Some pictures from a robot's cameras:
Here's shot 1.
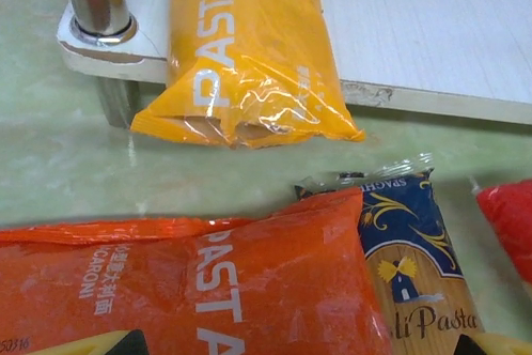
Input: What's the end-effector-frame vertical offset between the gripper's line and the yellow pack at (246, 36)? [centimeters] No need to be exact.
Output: 5 up
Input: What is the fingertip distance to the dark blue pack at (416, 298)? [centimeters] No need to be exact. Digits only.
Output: 11
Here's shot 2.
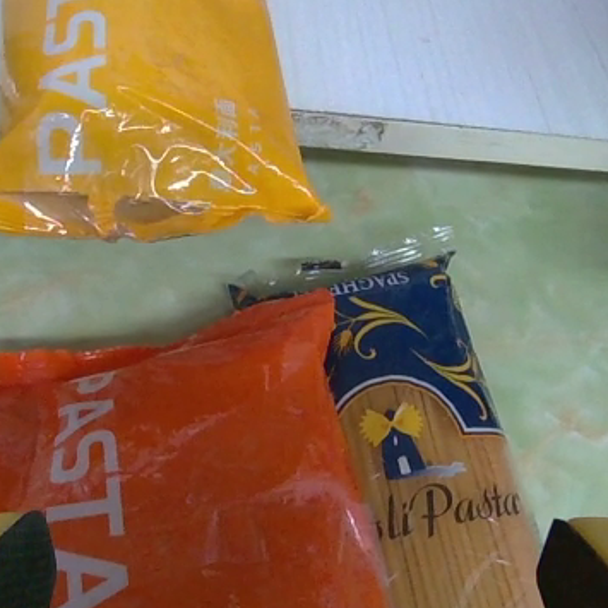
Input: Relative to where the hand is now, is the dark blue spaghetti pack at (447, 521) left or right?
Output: right
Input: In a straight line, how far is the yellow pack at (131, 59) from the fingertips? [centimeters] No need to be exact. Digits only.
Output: 12
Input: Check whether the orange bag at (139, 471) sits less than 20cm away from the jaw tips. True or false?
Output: True.
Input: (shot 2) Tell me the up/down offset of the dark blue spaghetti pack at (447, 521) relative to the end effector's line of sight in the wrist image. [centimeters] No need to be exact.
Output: 7 down
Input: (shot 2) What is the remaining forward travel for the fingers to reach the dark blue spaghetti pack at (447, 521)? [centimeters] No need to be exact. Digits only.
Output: 6
